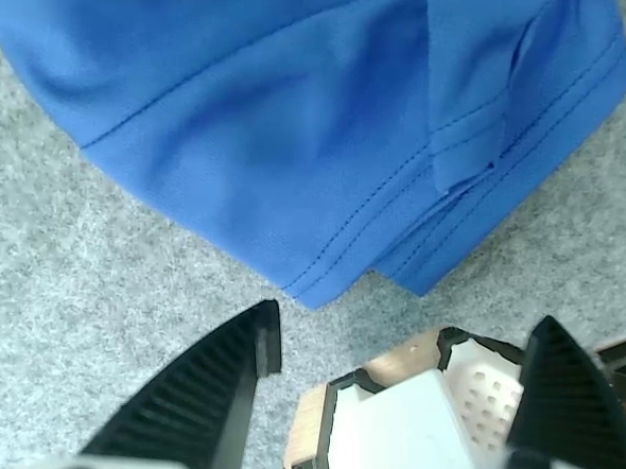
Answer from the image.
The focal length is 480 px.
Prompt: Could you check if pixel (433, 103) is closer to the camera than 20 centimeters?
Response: yes

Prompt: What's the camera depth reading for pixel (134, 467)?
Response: 7.4 centimeters

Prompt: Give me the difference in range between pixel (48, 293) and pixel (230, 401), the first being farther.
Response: 8.7 centimeters

